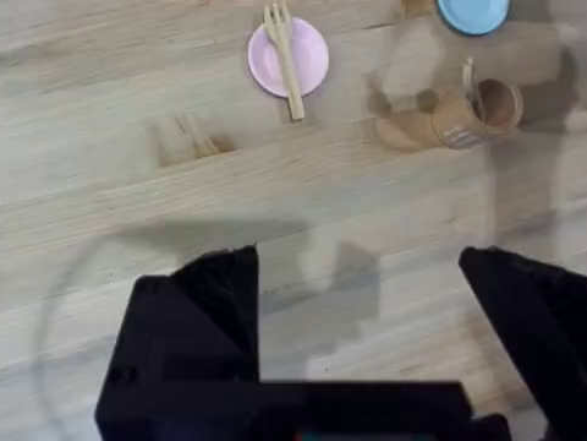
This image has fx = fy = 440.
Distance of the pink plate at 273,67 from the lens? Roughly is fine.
43 centimeters
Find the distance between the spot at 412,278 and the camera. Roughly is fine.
45 centimeters
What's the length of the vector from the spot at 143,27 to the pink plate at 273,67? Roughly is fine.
13 centimeters
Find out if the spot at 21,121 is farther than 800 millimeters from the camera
no
